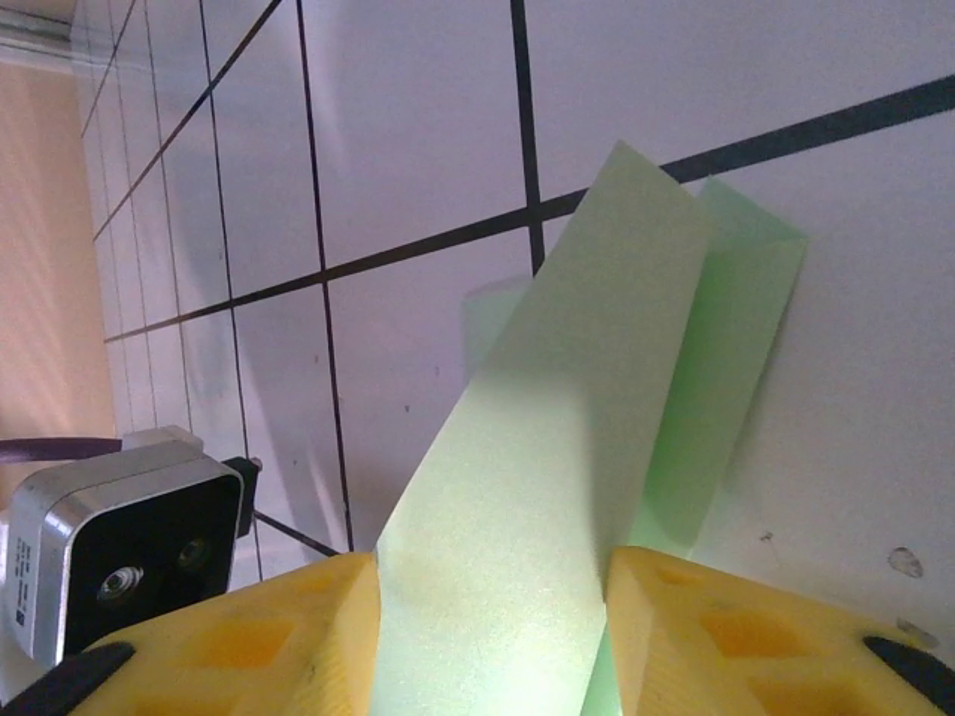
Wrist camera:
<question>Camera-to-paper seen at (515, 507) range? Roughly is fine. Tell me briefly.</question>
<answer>9cm.</answer>
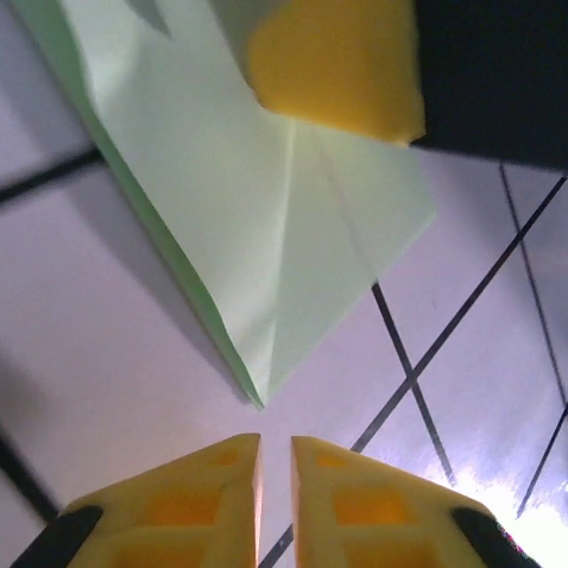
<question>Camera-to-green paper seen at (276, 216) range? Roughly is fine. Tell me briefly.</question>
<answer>12cm.</answer>
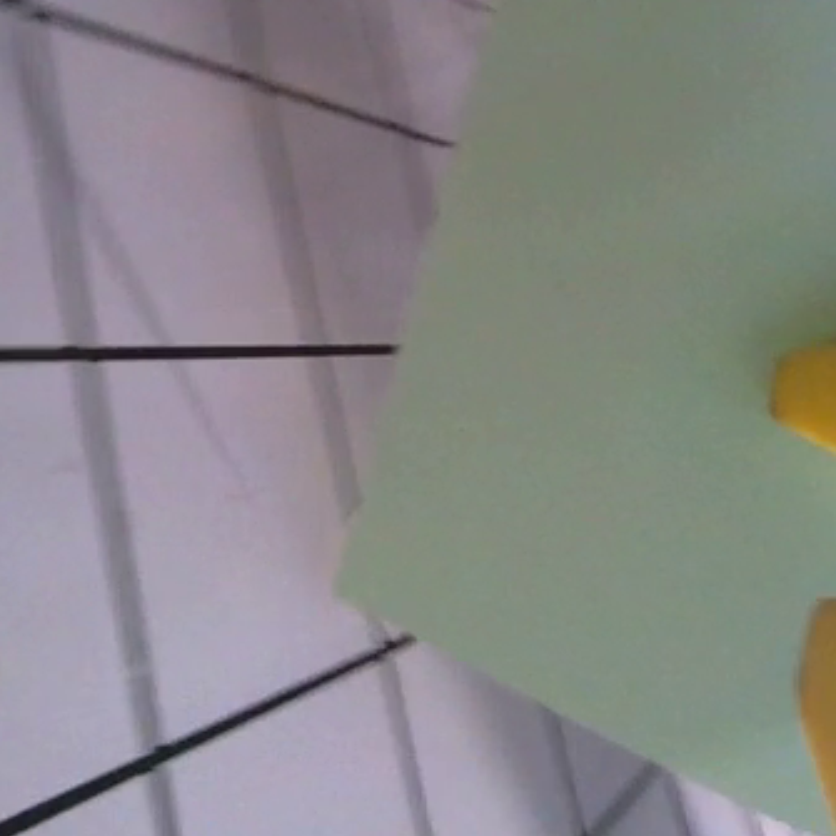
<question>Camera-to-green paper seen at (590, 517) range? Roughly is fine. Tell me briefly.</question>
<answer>22cm.</answer>
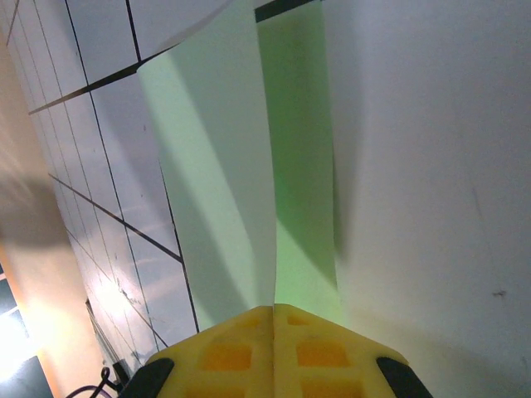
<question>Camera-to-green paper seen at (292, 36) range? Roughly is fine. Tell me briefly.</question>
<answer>8cm.</answer>
